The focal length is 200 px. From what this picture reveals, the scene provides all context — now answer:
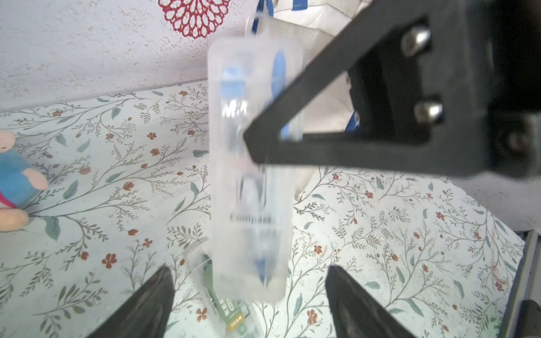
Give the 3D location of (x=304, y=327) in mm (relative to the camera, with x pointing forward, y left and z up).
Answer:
(258, -42, -188)

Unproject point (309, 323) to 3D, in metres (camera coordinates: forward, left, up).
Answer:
(0.261, -0.049, -0.187)

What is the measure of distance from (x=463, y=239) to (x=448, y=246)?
49 millimetres

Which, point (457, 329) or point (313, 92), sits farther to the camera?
point (457, 329)

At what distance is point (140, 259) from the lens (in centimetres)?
24.6

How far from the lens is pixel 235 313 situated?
9.27 inches

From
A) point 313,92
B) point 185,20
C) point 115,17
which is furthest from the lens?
point 185,20

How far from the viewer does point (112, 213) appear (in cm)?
26.6

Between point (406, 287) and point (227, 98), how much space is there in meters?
0.39

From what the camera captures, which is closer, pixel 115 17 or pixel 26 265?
pixel 26 265

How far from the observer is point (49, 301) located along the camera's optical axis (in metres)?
0.20

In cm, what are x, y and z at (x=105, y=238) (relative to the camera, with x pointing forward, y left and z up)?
(24.8, 22.1, -8.7)

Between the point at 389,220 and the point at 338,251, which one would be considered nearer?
the point at 338,251

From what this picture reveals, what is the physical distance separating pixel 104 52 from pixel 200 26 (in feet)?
0.67

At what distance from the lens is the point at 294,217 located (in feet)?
1.12

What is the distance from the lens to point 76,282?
21.6 cm

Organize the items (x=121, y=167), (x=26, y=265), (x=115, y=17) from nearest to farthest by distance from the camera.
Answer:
(x=26, y=265), (x=121, y=167), (x=115, y=17)

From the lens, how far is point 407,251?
366 millimetres

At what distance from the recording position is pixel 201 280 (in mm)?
245

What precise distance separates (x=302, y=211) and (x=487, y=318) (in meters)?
0.32

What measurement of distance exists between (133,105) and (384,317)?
487mm

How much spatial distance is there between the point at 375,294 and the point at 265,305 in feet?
0.55

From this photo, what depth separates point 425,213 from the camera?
1.407ft
